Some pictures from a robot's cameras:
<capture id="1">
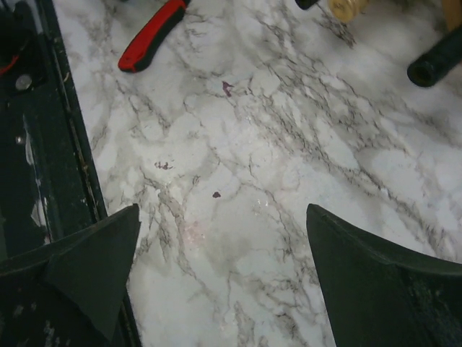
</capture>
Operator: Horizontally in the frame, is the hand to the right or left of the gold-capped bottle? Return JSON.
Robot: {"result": "left"}
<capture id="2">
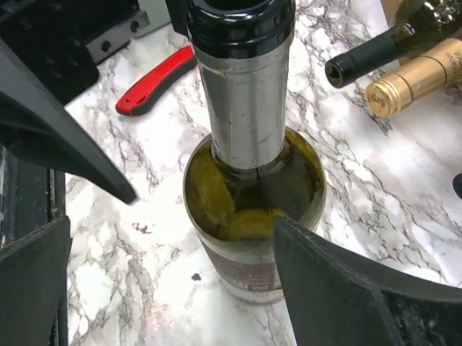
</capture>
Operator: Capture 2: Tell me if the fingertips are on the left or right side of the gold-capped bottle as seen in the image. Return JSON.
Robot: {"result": "left"}
